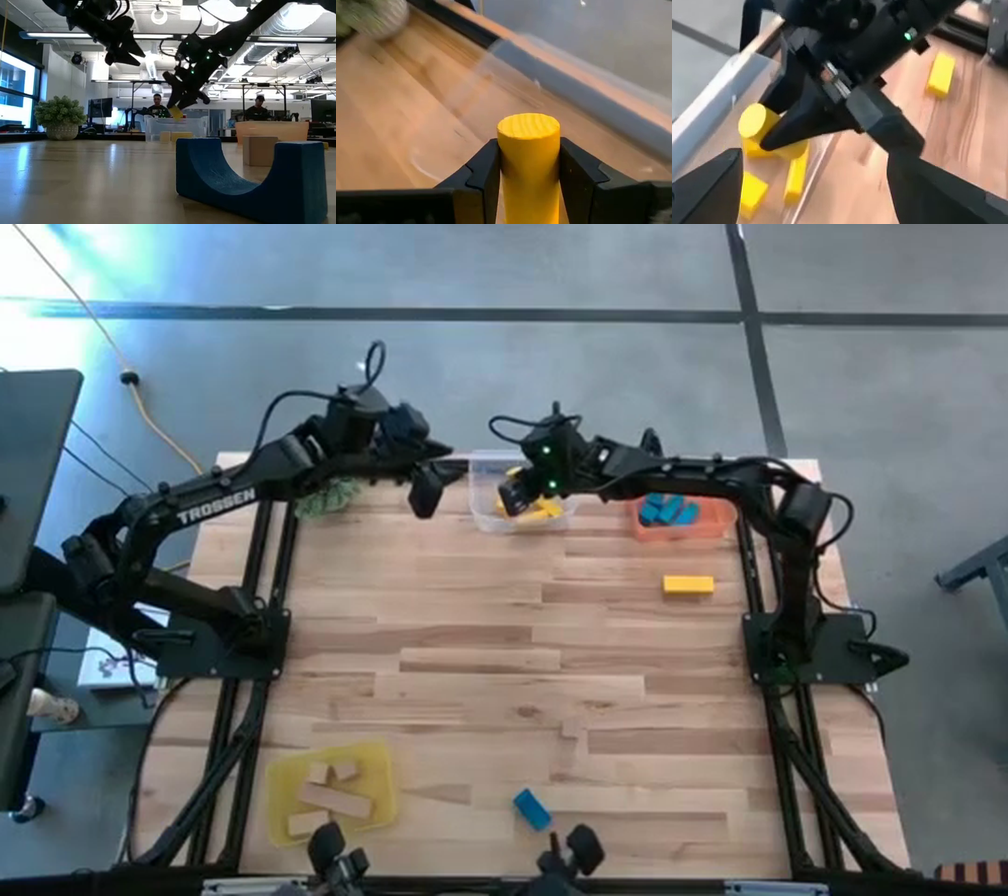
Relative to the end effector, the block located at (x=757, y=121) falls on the left.
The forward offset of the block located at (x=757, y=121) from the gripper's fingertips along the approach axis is 0.159 metres.
